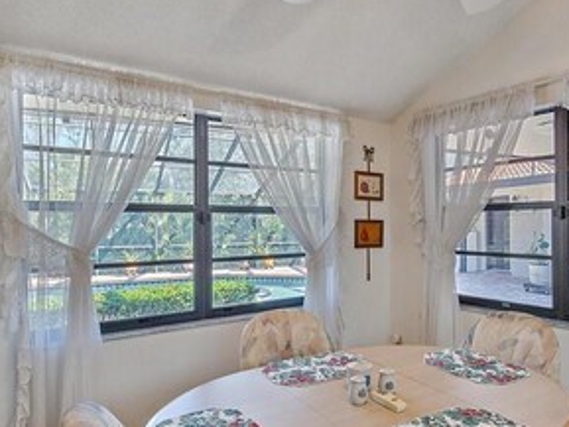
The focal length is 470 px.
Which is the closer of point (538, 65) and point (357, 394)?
point (357, 394)

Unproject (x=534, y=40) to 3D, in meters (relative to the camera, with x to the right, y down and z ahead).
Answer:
(1.52, -1.04, 2.64)

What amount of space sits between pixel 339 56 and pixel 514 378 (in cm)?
202

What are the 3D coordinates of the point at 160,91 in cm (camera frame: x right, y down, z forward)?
(-65, -67, 271)

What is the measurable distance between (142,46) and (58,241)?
1058mm

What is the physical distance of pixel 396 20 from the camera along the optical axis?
2.65 meters

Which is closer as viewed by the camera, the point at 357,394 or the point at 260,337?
the point at 357,394

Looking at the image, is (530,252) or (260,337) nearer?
(260,337)

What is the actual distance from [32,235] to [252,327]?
113cm

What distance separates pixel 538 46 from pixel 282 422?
251 centimetres

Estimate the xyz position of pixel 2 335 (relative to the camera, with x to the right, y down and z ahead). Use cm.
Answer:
(-129, 58, 239)

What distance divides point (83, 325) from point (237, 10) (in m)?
1.75

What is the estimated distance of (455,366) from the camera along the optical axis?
1.93 m

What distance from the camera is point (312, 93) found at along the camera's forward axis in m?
3.12

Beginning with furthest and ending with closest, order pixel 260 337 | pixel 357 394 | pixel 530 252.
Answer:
pixel 530 252, pixel 260 337, pixel 357 394

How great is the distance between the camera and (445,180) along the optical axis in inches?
126

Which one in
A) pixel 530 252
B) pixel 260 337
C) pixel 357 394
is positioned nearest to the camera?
pixel 357 394

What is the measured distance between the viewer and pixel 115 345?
2649mm

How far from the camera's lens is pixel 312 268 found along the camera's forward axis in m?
3.23

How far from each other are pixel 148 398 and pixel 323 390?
4.44 feet

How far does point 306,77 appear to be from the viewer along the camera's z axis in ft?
9.68

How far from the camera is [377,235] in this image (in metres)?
3.61

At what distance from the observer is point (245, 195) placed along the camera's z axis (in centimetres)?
313
